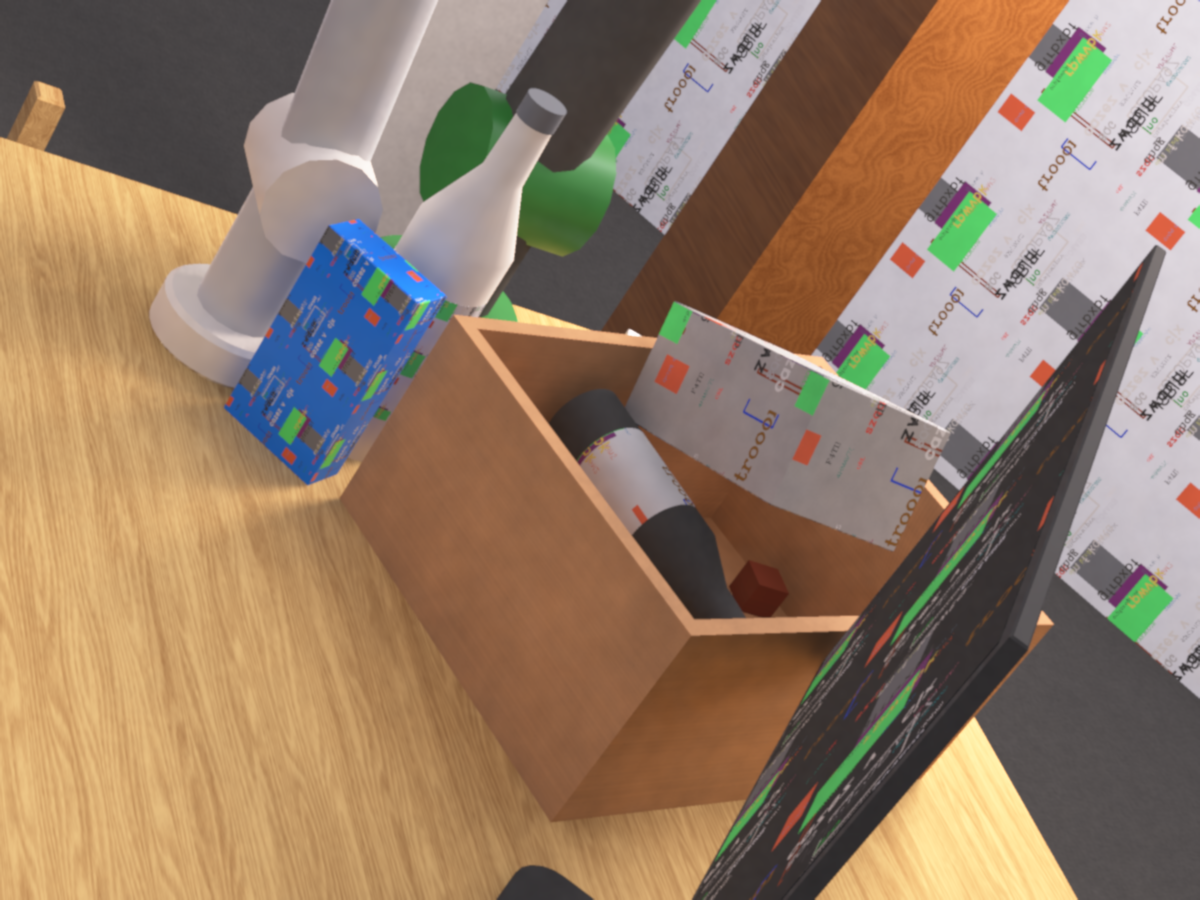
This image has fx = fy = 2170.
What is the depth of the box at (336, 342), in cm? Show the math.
Real span ≈ 17.2 cm
Endpoints: (270, 450), (394, 250)
Span in the image = sqrt((394 - 270)^2 + (450 - 250)^2) = 235 px
Distance from the camera = focal length * real span / span in the image = 2170 * 17.2 / 235 = 158.8 cm
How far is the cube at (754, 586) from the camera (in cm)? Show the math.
Real span ≈ 4.1 cm
Endpoints: (738, 574), (779, 605)
Span in the image = sqrt((779 - 738)^2 + (605 - 574)^2) = 51 px
Distance from the camera = focal length * real span / span in the image = 2170 * 4.1 / 51 = 174.5 cm
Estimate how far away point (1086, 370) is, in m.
1.127
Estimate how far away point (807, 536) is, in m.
1.733
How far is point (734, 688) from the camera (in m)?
1.381
